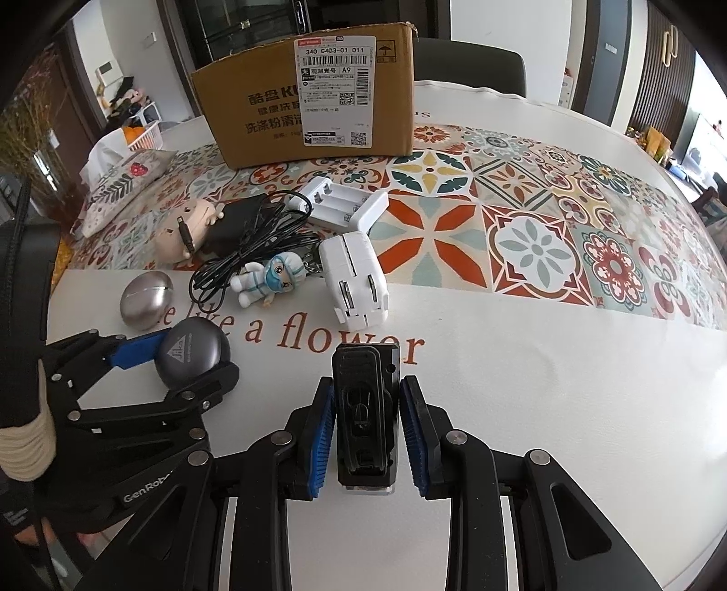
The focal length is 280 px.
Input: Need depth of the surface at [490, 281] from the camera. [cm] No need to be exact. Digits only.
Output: 18
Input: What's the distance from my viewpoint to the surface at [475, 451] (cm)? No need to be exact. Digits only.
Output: 7
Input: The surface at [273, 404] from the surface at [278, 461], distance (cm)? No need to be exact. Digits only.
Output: 9
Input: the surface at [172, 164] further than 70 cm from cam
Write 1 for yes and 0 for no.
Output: 0
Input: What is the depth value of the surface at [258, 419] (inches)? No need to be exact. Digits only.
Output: 6
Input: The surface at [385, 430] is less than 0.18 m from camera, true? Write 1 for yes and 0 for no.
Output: 1
